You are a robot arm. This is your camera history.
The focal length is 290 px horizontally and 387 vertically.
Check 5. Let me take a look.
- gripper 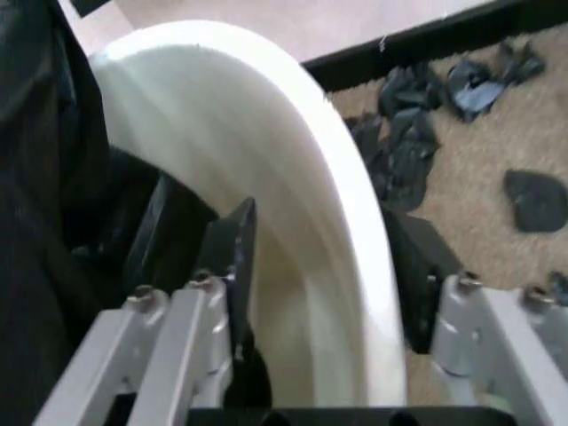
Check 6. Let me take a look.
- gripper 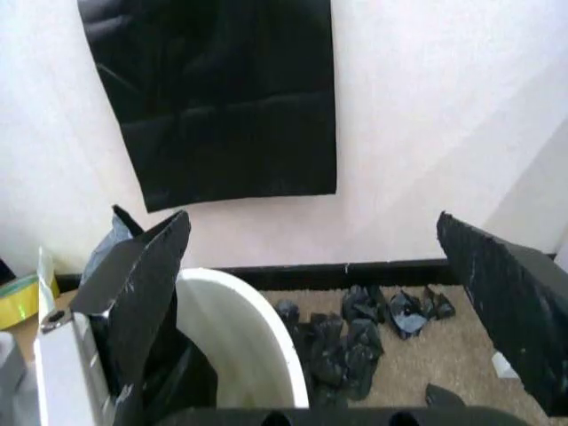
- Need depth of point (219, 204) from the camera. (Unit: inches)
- Around 20.2 in.
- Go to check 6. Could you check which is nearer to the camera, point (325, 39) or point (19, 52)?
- Point (325, 39).
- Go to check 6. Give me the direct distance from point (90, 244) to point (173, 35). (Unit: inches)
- Around 16.6 in.
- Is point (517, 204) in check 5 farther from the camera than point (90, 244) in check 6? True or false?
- False.
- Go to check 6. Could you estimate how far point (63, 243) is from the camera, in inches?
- Around 23.8 in.
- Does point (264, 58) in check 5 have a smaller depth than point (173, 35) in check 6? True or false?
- True.
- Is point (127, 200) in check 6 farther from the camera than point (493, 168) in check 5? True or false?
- True.
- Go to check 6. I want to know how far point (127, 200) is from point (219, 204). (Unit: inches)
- Around 6.9 in.
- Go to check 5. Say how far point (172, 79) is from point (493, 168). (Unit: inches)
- Around 14.3 in.
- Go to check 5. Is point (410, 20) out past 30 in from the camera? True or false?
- False.
